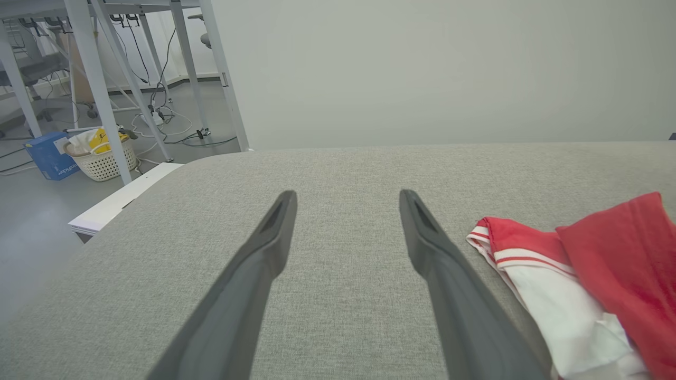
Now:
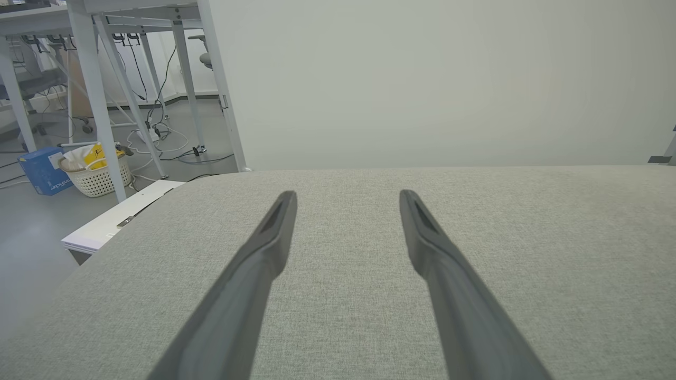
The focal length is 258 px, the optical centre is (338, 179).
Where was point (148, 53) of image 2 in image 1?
[148, 35]
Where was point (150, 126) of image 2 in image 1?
[153, 110]
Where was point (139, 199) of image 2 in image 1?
[143, 182]
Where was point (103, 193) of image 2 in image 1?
[110, 177]
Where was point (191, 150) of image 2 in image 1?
[196, 133]
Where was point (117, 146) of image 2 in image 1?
[120, 130]
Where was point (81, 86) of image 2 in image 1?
[83, 70]
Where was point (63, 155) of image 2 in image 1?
[68, 140]
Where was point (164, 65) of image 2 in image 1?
[165, 47]
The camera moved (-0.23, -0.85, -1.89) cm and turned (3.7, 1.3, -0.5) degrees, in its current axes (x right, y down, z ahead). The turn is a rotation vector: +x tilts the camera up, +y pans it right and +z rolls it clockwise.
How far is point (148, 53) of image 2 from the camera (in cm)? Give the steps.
Match in image 1: (148, 35)
Lens distortion: too large to triangulate
Estimated depth ≈ 214.2 cm
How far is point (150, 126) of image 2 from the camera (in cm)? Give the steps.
Match in image 1: (153, 110)
Lens distortion: small
Corrected for the turn = (153, 110) rotated by (-3.7, -1.3, 0.5) degrees = (147, 125)
Shift in x = 147 − 150 = -3 px, too small to triangulate
Estimated depth ≈ 199.8 cm
